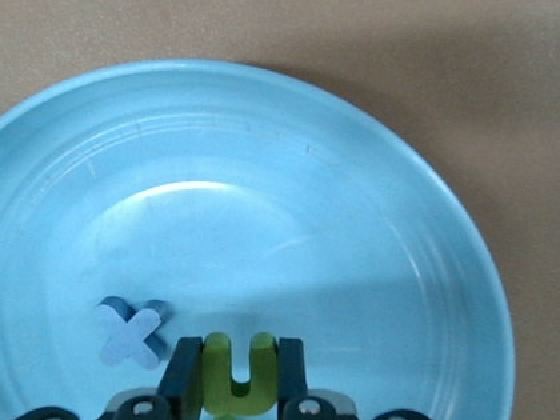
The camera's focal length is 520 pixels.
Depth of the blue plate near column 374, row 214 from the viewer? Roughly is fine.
17 centimetres.
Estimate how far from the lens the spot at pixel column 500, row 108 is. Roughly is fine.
16 centimetres.
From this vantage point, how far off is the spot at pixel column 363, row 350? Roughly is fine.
18 centimetres.
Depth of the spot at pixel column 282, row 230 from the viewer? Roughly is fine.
18 centimetres.
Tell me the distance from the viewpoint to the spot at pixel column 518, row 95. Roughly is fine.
16 centimetres.
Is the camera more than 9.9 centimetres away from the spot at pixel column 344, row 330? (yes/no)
Yes.
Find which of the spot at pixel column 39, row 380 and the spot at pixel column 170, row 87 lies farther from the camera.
The spot at pixel column 39, row 380.
